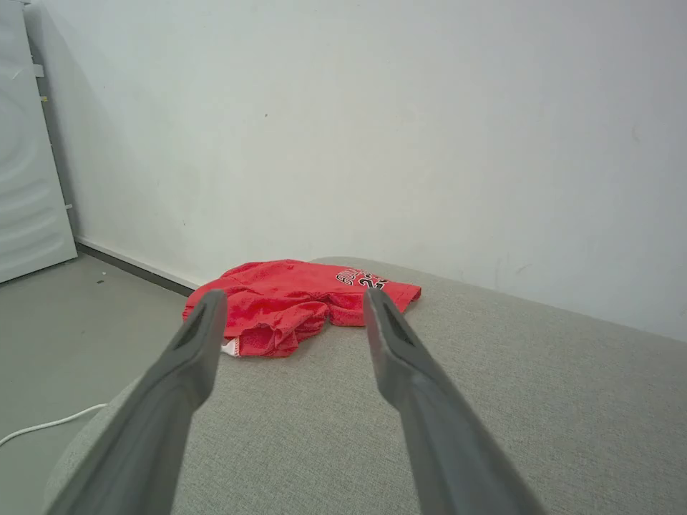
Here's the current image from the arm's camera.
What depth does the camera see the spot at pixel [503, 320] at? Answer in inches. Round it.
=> Close to 17in.
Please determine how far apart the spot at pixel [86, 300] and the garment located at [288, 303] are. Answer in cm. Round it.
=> Approximately 100cm.
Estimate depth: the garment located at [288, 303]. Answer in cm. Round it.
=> It's about 38cm away.
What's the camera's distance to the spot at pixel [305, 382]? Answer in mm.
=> That's 319mm.
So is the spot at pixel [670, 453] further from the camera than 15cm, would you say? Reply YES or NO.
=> YES
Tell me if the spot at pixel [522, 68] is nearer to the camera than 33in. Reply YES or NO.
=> YES
